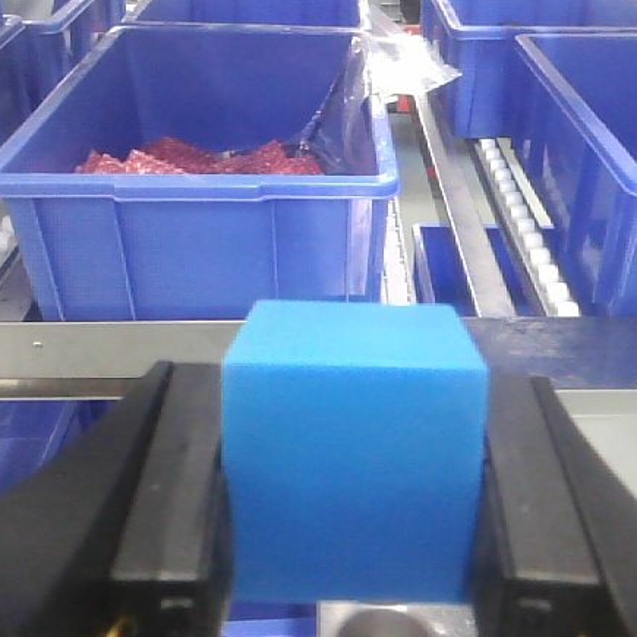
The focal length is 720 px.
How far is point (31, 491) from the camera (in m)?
0.08
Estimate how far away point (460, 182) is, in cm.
91.5
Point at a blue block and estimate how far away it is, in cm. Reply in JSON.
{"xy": [353, 403], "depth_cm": 9.0}
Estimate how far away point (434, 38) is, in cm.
120.9
